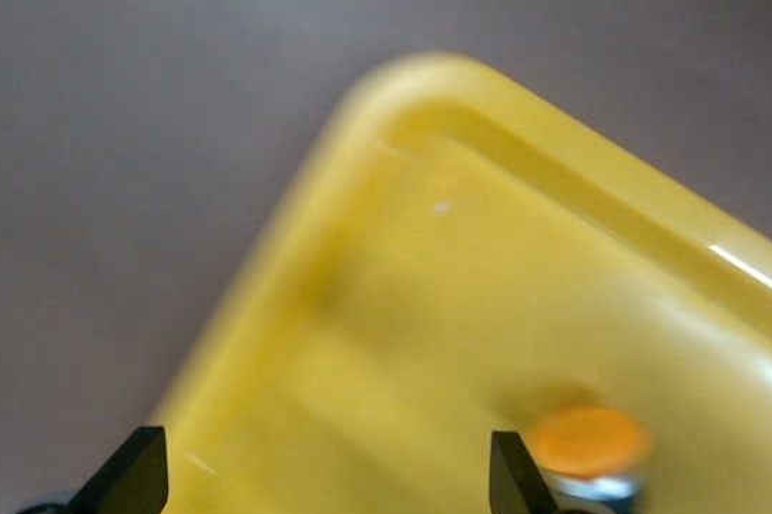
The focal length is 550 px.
For the arm to point straight at the yellow tray at (381, 126), its up/down shift in the gripper's own frame is 4 in up.
Pointing the fingers straight at the yellow-capped button at (591, 444) calls for a shift of 3 in to the right and 0 in down.
